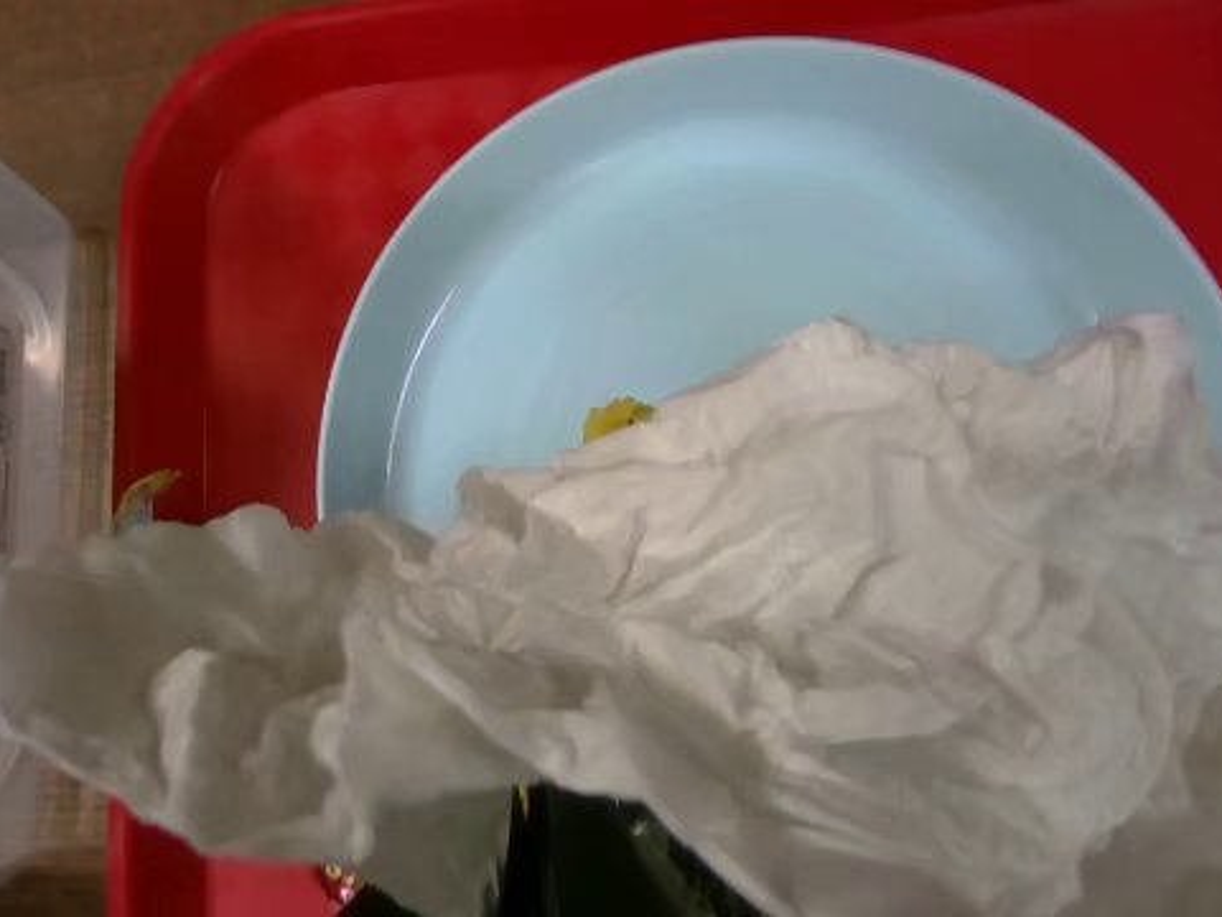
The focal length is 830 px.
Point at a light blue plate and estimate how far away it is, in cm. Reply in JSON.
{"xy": [759, 187], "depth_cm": 18.9}
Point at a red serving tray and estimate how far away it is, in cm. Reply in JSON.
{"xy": [324, 115], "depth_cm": 20.9}
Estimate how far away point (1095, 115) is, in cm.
19.0
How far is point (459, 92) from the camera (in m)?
0.207
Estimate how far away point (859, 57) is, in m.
0.173
